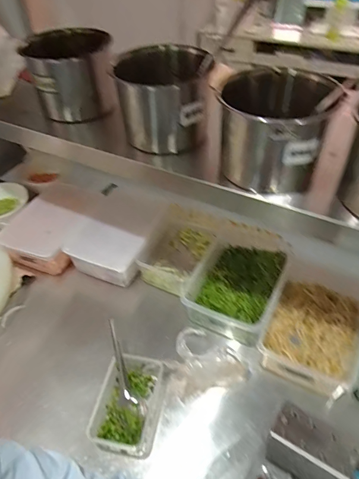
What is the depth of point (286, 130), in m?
0.429
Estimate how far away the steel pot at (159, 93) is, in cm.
56.4
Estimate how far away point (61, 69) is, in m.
0.579
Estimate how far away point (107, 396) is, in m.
0.542
